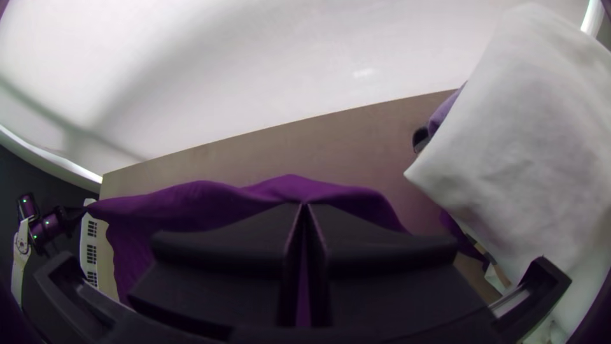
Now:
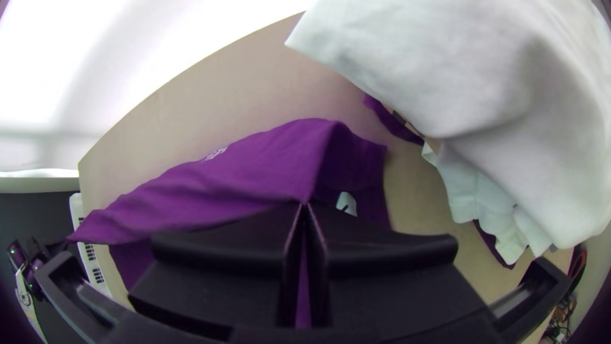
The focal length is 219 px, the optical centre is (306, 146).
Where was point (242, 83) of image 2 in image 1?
[309, 169]
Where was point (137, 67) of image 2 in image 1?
[187, 109]
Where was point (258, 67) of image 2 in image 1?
[329, 156]
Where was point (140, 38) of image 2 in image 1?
[198, 81]
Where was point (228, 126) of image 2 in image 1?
hidden
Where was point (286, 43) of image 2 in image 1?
[406, 174]
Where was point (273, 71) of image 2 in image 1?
[347, 165]
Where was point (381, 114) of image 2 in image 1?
[453, 232]
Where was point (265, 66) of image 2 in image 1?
[338, 157]
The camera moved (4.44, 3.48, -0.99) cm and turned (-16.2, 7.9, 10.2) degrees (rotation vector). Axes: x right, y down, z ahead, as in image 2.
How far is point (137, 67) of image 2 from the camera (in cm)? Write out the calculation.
In image 1: (187, 109)
Lens distortion: too large to triangulate
Depth by eye ≈ 30.7 cm
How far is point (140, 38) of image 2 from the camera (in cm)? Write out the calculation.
In image 1: (198, 81)
Lens distortion: too large to triangulate
Depth by eye ≈ 25.0 cm
